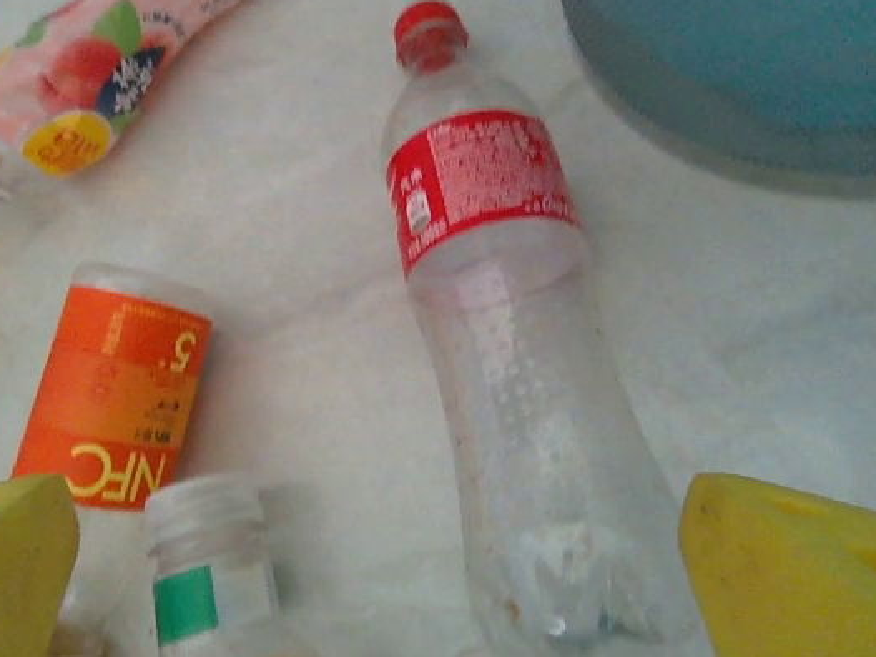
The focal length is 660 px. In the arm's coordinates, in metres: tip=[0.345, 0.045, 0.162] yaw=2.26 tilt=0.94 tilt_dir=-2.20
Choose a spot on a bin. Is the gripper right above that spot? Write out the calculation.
Bin: pixel (742, 12)
Where the gripper would land: (501, 539)
Error right in the image ≈ 0.084 m
Error up in the image ≈ 0.127 m
Image right, in the arm's axes = (cos(yaw), sin(yaw)) = (cos(2.26), sin(2.26)) = (-0.636, 0.772)
Image up, in the arm's axes = (-sin(yaw), cos(yaw)) = (-0.772, -0.636)
Move = error right × image right + error up × image up = 0.084 × (-0.636, 0.772) + 0.127 × (-0.772, -0.636) = (-0.151, -0.016) m
Goal = tip + move = (0.345, 0.045) + (-0.151, -0.016) = (0.194, 0.029) m
Distance to move = √((-0.151)² + (-0.016)²) = 0.152 m
Lined up (within 0.02 m)? 0.152 ≥ 0.02, so no
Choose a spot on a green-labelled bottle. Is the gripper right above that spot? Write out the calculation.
Green-labelled bottle: pixel (218, 579)
Where the gripper would land: (501, 539)
Error right in the image ≈ -0.091 m
Error up in the image ≈ -0.010 m
Image right, in the arm's axes = (cos(yaw), sin(yaw)) = (cos(2.26), sin(2.26)) = (-0.636, 0.772)
Image up, in the arm's axes = (-sin(yaw), cos(yaw)) = (-0.772, -0.636)
Move = error right × image right + error up × image up = -0.091 × (-0.636, 0.772) + (-0.010) × (-0.772, -0.636) = (0.066, -0.064) m
Goal = tip + move = (0.345, 0.045) + (0.066, -0.064) = (0.411, -0.019) m
Distance to move = √(0.066² + (-0.064)²) = 0.092 m
Lined up (within 0.02 m)? 0.092 ≥ 0.02, so no
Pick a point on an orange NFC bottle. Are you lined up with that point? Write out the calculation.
Orange NFC bottle: pixel (118, 395)
Where the gripper would land: (501, 539)
Error right in the image ≈ -0.131 m
Error up in the image ≈ 0.050 m
Image right, in the arm's axes = (cos(yaw), sin(yaw)) = (cos(2.26), sin(2.26)) = (-0.636, 0.772)
Image up, in the arm's axes = (-sin(yaw), cos(yaw)) = (-0.772, -0.636)
Move = error right × image right + error up × image up = -0.131 × (-0.636, 0.772) + 0.050 × (-0.772, -0.636) = (0.045, -0.133) m
Goal = tip + move = (0.345, 0.045) + (0.045, -0.133) = (0.390, -0.088) m
Distance to move = √(0.045² + (-0.133)²) = 0.140 m
Lined up (within 0.02 m)? 0.140 ≥ 0.02, so no
